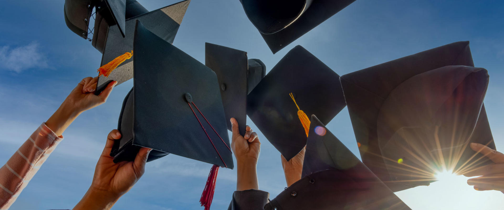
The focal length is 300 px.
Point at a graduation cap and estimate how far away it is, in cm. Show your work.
Pixel: (419, 115)
Endpoints: (359, 145), (487, 80)
Size in pixels = sqrt((487 - 359)**2 + (145 - 80)**2) = 144 px
Actual size ~ 24.4 cm
Depth = focal length * actual size / size in pixels = 300 * 24.4 / 144 = 50.8 cm
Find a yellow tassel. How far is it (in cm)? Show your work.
Pixel: (302, 117)
Endpoints: (290, 92), (309, 132)
Size in pixels = sqrt((309 - 290)**2 + (132 - 92)**2) = 44 px
Actual size ~ 9.4 cm
Depth = focal length * actual size / size in pixels = 300 * 9.4 / 44 = 64.1 cm
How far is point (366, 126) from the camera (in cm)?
58.5
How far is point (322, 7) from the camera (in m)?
0.704
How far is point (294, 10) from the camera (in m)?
0.568
